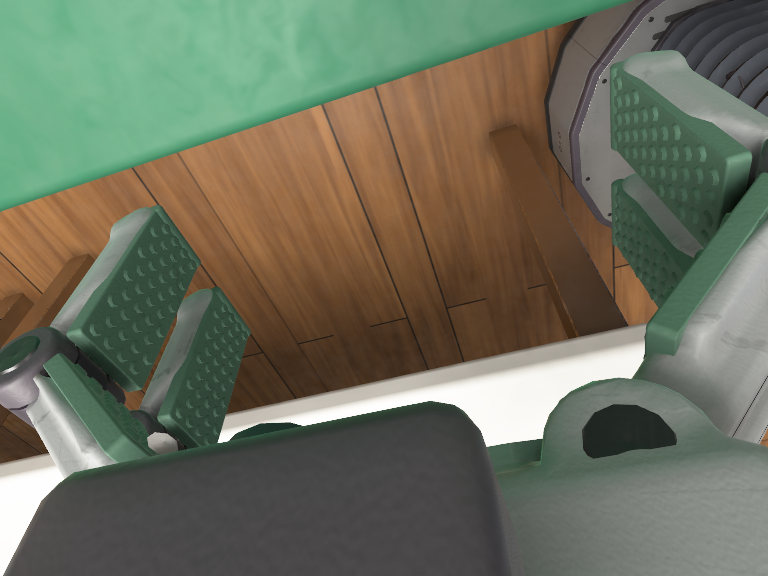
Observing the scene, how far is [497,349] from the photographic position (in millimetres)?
1730

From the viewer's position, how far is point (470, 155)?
49.49 inches

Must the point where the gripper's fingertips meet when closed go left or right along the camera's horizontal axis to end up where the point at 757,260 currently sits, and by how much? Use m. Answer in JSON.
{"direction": "right", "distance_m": 0.042}

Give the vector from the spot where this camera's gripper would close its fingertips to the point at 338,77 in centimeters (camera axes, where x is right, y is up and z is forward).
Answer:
(-3.8, 14.2, 24.1)

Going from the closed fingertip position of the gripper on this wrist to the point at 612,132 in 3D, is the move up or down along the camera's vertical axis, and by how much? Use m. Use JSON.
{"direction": "up", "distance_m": 0.019}

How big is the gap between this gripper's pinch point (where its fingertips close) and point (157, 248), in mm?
61

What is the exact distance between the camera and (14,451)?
6.847 feet

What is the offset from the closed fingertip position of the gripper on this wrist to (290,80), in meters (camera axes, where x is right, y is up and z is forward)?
(-0.074, 0.140, 0.242)

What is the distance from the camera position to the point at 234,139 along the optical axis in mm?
1218

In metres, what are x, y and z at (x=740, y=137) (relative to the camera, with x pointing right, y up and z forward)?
(0.057, 0.024, 0.079)

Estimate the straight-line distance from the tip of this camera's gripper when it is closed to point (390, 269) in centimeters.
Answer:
135.7

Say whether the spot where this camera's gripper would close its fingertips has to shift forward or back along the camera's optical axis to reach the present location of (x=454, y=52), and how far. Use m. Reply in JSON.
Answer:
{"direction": "forward", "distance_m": 0.233}

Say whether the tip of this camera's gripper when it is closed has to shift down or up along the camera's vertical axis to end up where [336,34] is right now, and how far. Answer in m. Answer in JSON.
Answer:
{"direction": "up", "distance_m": 0.165}

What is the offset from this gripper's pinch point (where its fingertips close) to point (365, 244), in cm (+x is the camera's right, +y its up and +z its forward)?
(-5.6, 10.8, 129.5)

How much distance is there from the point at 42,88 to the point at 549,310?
148.9 cm

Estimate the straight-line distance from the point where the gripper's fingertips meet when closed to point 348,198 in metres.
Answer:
1.220

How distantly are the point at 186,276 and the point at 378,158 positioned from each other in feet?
3.842

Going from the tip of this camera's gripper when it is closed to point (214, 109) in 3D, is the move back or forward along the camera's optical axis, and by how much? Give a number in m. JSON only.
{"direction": "forward", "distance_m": 0.255}

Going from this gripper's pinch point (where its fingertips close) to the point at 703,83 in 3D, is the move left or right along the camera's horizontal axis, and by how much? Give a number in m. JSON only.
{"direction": "right", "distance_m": 0.056}

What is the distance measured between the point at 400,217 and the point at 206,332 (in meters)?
1.257
